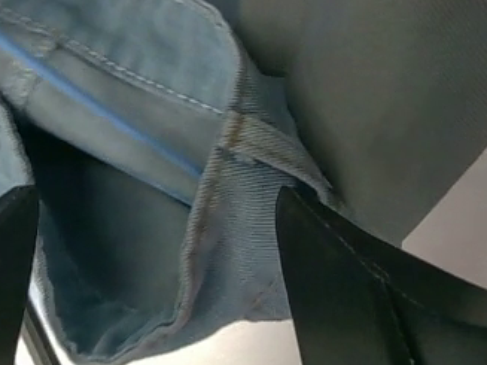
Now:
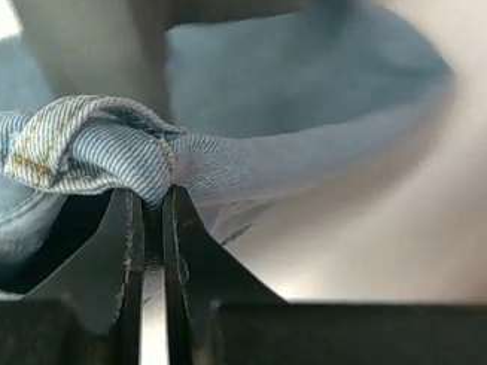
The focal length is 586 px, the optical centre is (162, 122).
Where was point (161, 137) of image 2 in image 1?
moved
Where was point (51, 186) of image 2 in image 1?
moved
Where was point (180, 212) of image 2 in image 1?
on the gripper
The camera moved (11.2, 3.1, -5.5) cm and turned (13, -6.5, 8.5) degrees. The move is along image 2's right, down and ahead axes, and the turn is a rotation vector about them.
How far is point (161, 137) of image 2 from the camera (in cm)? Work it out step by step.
Match in image 1: it moved, so can't triangulate
Depth by eye ≈ 14.9 cm
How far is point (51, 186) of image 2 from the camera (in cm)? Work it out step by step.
Match in image 1: it moved, so can't triangulate
Depth by eye ≈ 13.3 cm
